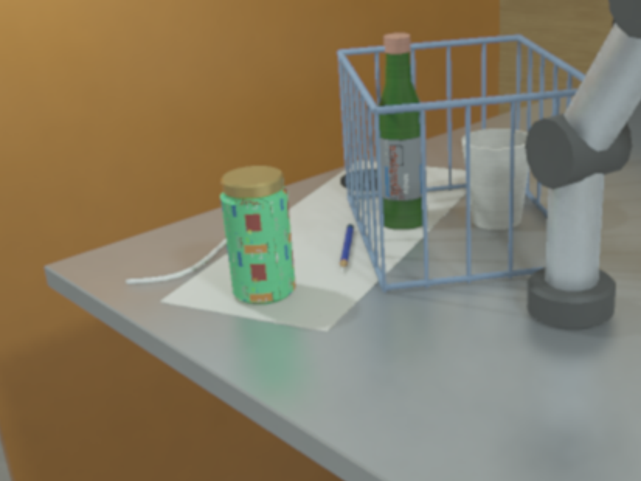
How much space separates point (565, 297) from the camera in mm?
901

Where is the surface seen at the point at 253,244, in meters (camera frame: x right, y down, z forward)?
(-0.068, 0.004, 0.975)

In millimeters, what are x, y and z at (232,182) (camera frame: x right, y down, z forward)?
(-89, -58, 967)

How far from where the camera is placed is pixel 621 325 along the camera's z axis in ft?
2.996

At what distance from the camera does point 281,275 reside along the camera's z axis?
39.25 inches

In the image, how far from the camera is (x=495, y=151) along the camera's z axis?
1101mm

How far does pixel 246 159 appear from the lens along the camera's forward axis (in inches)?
66.23

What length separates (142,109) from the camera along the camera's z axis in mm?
1527

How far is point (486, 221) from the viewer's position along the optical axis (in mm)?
1151

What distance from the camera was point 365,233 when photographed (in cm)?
114.4

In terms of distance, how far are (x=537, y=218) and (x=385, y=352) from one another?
380mm

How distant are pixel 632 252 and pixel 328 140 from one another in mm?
825

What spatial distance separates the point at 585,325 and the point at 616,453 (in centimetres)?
20.1

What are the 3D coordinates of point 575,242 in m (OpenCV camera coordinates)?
(0.241, 0.002, 0.892)

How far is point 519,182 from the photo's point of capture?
3.700ft

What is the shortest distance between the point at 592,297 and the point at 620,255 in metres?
0.186
